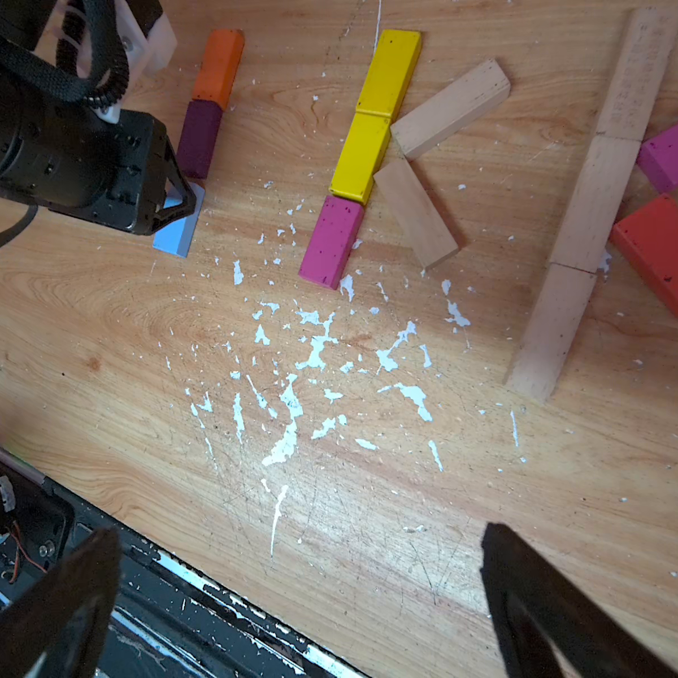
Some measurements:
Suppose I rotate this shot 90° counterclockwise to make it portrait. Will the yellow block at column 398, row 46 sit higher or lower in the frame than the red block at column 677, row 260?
Lower

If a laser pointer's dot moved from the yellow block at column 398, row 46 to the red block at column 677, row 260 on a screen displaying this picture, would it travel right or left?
Right

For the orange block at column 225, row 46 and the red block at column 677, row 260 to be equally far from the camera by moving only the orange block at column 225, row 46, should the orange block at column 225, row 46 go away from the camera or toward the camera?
Toward the camera

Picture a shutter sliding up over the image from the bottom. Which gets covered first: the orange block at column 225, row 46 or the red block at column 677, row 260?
The red block

